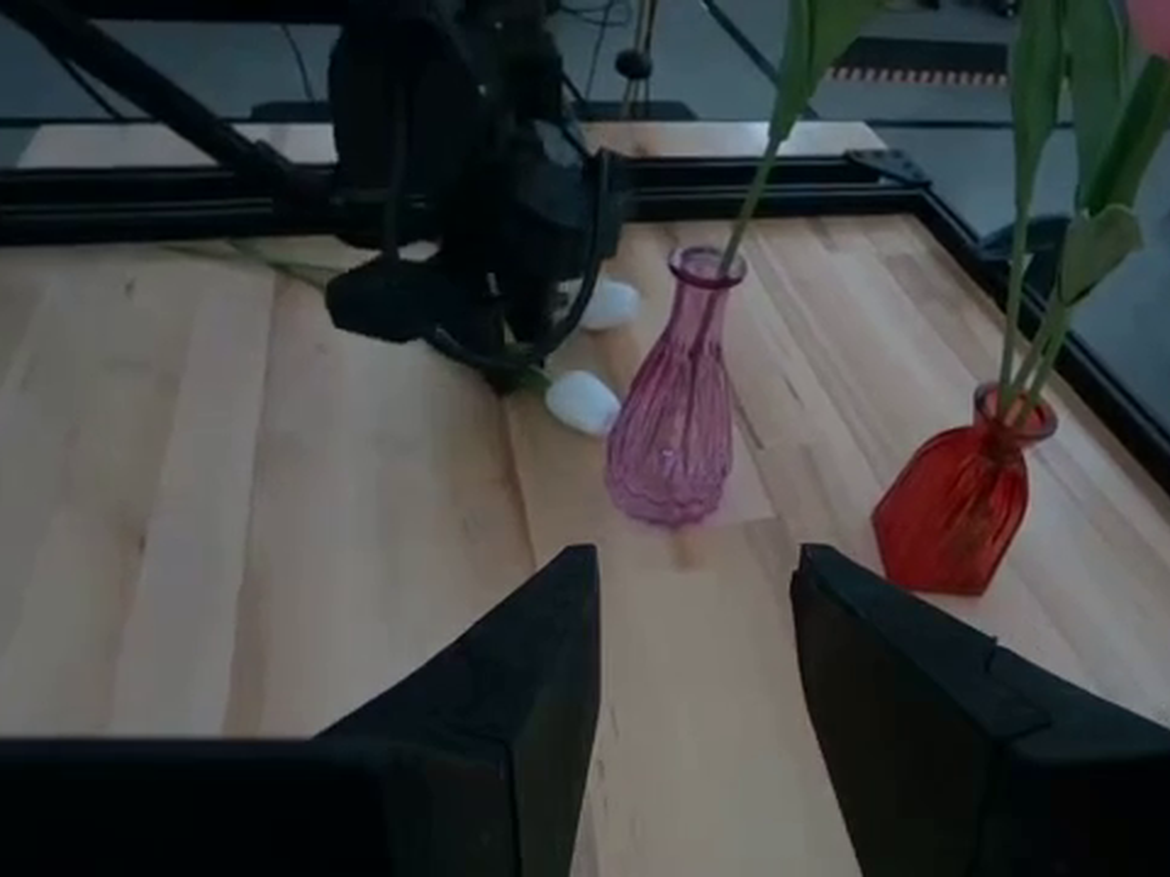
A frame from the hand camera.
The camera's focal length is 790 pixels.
(1) If a flash went off at the camera, which object would its light reach first, the green leaf near column 1100, row 235 or the purple vase near column 666, row 447?
A. the purple vase
B. the green leaf
Solution: B.
(2) Coming at the green leaf near column 1100, row 235 from the same side as the purple vase near column 666, row 447: is that the left or right in the camera image?
A. left
B. right
Solution: A.
(3) Which way should I push the purple vase near column 666, row 447 to get it farther from the green leaf near column 1100, row 235: right or left, from the camera's view?
A. right
B. left
Solution: B.
